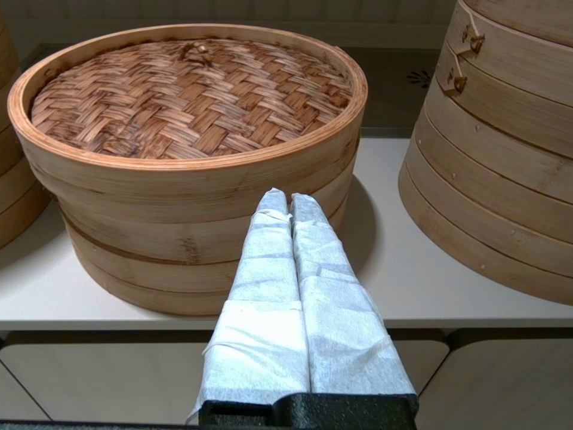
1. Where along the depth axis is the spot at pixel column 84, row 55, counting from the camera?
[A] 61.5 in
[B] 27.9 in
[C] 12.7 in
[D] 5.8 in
C
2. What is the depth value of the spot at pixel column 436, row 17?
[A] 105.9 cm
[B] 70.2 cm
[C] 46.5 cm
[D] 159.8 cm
B
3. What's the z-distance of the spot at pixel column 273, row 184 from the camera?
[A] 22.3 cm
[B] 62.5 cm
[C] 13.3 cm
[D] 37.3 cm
A
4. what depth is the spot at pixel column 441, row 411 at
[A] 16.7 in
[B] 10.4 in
A
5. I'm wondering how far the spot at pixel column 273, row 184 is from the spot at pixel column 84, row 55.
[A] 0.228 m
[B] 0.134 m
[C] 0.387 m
A
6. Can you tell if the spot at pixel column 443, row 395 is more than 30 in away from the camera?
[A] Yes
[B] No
B
